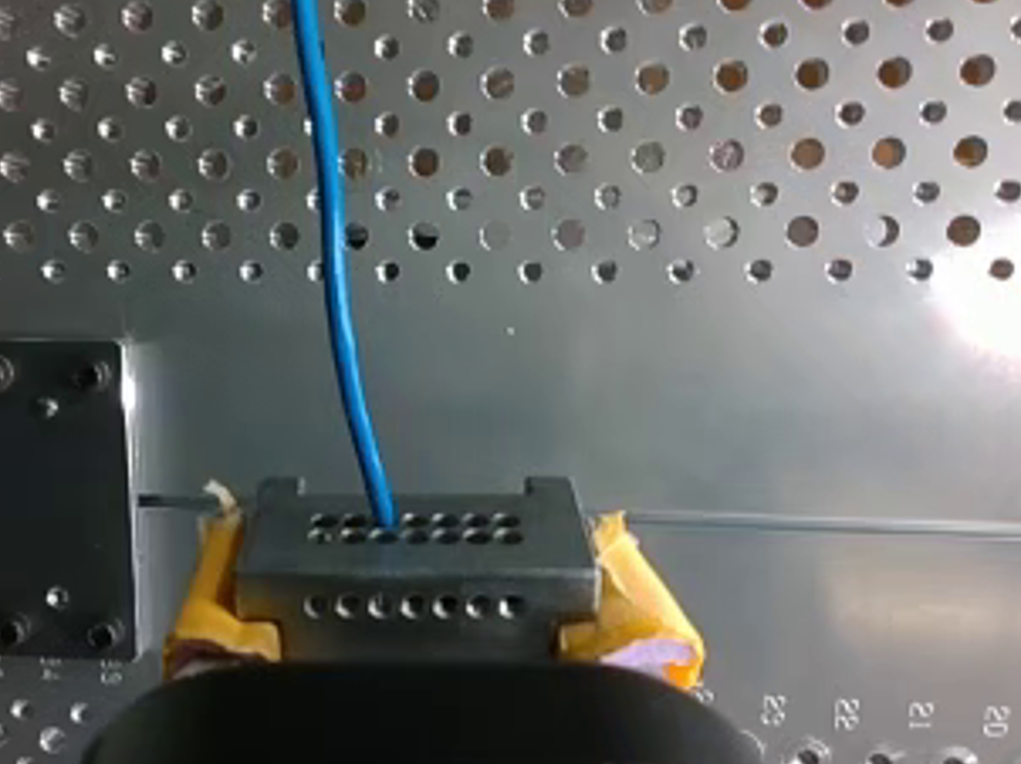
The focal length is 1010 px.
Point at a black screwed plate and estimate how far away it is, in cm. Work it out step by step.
Pixel: (49, 491)
Opposite edges: (37, 344), (54, 658)
Size in the image = √((54 - 37)² + (658 - 344)²) = 314 px
Physical size ≈ 9.8 cm
Distance from the camera = focal length × physical size / size in the image = 1010 × 9.8 / 314 = 31.5 cm
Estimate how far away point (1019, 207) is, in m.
0.261
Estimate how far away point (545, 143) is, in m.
0.274
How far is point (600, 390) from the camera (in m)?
0.284
